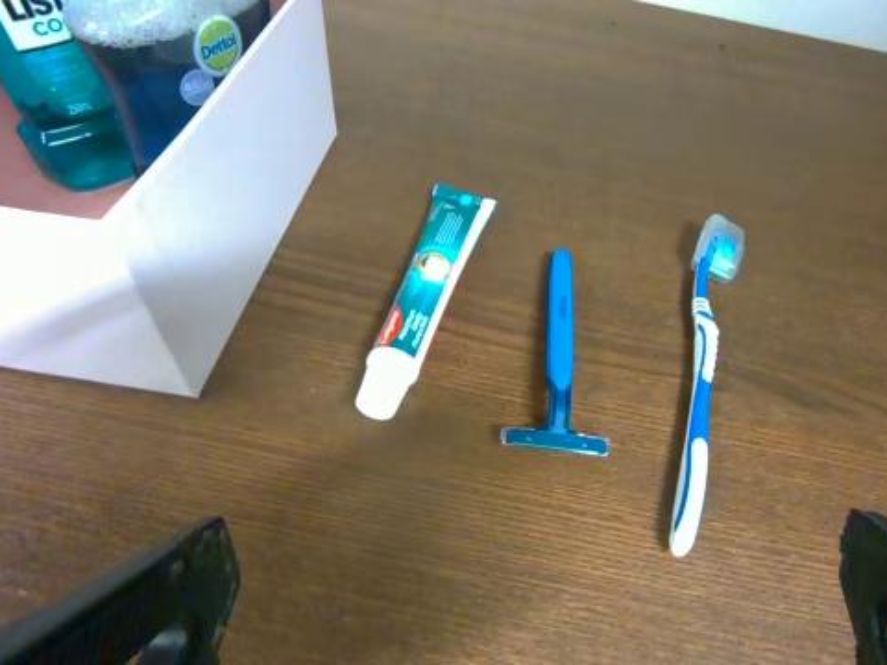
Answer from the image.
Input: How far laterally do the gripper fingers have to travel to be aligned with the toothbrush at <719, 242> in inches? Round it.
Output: Right: 4 inches.
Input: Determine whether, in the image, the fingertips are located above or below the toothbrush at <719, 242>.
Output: Below.
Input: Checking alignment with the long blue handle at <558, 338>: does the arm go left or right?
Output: Right.
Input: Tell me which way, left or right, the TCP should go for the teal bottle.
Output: Left.
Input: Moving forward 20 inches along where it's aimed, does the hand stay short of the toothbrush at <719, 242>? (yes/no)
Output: No.
